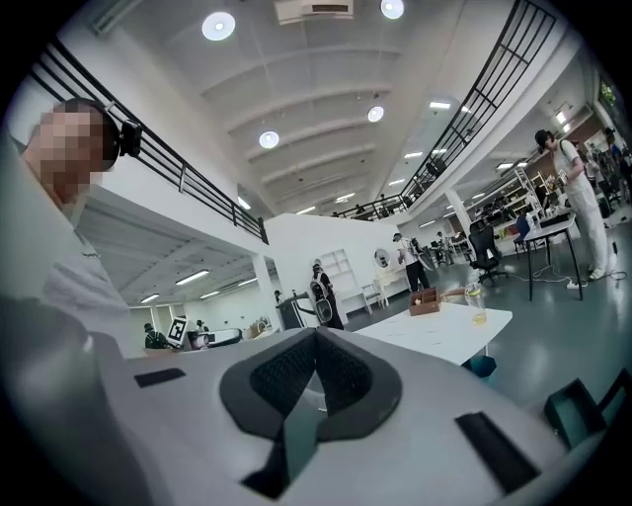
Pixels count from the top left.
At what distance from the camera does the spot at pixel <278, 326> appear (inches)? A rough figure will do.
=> I'd say 123 in.
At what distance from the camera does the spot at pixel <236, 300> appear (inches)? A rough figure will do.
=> I'd say 241 in.
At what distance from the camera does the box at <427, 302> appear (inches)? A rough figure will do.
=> I'd say 30 in.
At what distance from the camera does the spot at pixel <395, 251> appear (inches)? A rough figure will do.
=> I'd say 162 in.
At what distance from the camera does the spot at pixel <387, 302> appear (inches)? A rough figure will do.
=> I'd say 138 in.
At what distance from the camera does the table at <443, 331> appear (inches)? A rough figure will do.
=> I'd say 20 in.
